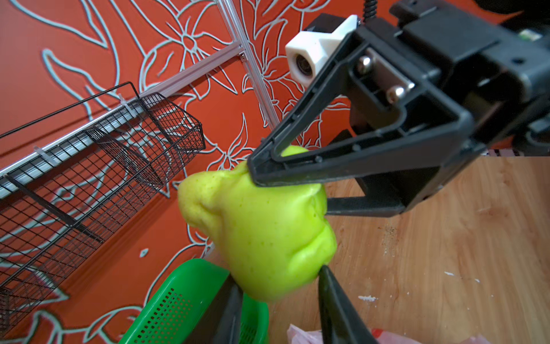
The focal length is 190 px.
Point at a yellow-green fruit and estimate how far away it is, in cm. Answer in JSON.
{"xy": [268, 228], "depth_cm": 7.6}
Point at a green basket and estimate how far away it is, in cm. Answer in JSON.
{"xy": [167, 320], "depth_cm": 39.4}
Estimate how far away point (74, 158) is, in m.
0.354
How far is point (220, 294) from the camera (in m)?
0.075
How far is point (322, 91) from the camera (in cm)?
9.1
